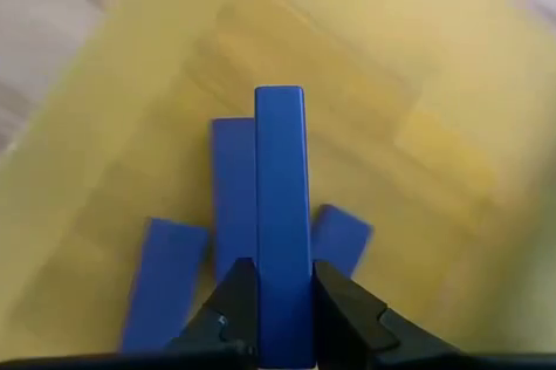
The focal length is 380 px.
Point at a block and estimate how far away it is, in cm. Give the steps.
Pixel: (283, 255)
Endpoints: (280, 86), (287, 367)
Apparent size = sqrt((287 - 280)^2 + (367 - 86)^2) = 281 px
Actual size ≈ 7.6 cm
Distance = focal length * actual size / apparent size = 380 * 7.6 / 281 = 10.3 cm
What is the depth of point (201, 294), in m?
0.171
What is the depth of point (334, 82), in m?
0.195
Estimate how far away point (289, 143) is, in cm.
10.7
